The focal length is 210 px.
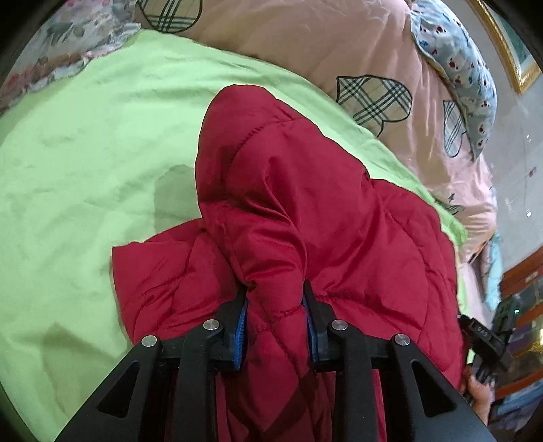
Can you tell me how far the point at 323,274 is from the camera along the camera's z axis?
12.3 cm

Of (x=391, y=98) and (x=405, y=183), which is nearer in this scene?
(x=391, y=98)

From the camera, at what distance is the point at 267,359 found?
2.98 inches

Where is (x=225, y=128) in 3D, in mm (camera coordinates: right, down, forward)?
(-26, -57, 113)

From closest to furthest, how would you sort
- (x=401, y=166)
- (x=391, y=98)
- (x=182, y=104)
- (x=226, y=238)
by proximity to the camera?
1. (x=226, y=238)
2. (x=182, y=104)
3. (x=391, y=98)
4. (x=401, y=166)

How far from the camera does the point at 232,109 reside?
116 millimetres

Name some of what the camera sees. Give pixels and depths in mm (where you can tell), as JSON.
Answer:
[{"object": "green sheet", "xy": [85, 153]}, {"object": "quilted jacket", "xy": [305, 221], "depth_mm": 116}]

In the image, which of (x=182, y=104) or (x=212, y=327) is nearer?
(x=212, y=327)

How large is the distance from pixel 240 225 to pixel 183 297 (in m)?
0.050

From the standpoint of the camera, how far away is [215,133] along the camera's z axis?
0.382 ft

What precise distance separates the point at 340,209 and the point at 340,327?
75 millimetres

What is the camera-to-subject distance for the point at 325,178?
0.125 m

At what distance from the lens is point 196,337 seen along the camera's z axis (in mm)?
66

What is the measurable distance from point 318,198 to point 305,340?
3.07 inches

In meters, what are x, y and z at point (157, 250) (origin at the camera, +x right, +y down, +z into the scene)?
(-0.072, 0.015, 0.121)

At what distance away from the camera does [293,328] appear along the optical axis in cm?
8.2

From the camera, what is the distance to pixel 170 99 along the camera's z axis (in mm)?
211

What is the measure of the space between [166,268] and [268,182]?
78 millimetres
